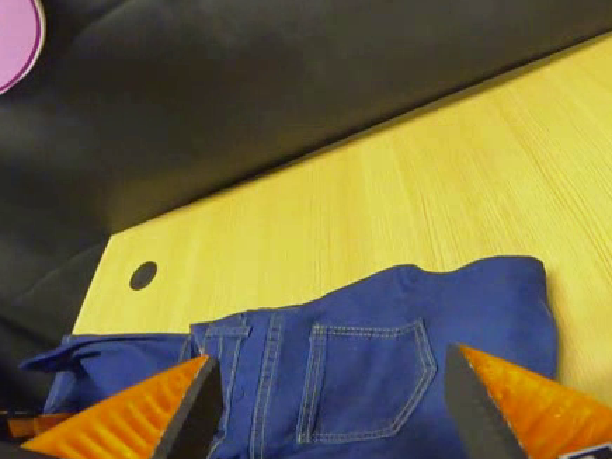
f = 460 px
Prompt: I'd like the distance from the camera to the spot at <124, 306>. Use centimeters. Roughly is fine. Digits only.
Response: 65

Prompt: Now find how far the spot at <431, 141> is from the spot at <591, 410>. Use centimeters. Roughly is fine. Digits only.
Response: 50

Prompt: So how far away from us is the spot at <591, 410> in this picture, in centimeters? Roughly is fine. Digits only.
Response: 10

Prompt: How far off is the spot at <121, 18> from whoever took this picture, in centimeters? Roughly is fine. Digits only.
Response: 47

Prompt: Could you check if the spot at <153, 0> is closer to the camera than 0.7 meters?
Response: Yes

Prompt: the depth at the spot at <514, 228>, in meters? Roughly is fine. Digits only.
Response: 0.41

